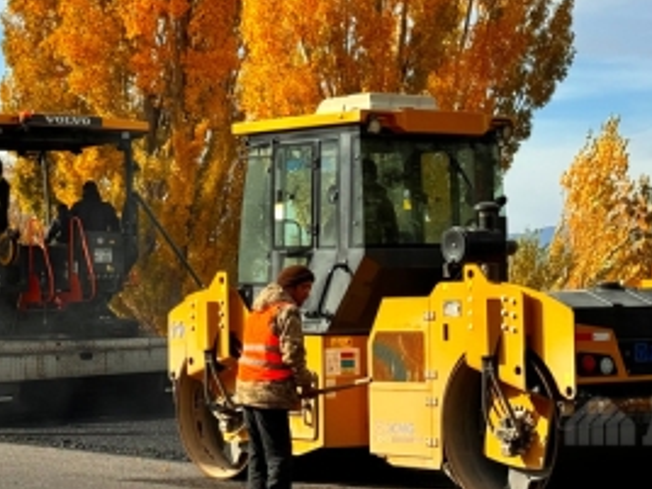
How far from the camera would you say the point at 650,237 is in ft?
93.6

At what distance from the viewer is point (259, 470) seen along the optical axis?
33.1ft

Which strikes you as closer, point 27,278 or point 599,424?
point 599,424

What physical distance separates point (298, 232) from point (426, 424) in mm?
1743

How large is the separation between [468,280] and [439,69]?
1338 centimetres

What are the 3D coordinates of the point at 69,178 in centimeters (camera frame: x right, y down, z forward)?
(-272, -70, 1905)

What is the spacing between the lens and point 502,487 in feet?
34.4

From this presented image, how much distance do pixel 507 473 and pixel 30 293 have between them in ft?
25.0

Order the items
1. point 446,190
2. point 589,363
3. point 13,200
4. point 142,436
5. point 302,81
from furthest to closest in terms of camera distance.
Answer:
point 302,81 → point 13,200 → point 142,436 → point 446,190 → point 589,363

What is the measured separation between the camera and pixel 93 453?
557 inches

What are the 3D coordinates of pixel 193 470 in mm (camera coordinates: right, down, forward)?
(-942, 1606, 12824)

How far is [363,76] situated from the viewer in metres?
22.9

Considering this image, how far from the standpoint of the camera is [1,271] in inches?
665

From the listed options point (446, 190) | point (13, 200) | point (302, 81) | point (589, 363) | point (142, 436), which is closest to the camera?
point (589, 363)

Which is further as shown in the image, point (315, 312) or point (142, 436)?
point (142, 436)

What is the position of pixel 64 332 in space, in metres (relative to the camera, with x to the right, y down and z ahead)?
(-2.50, 0.84, 17.23)

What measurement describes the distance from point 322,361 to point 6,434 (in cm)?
579

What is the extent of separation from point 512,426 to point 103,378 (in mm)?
8045

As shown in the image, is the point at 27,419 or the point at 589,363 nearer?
the point at 589,363

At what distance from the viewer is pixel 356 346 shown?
11133 mm

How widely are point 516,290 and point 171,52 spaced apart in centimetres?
1665

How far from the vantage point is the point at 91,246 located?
17.3m

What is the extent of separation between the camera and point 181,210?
25162mm
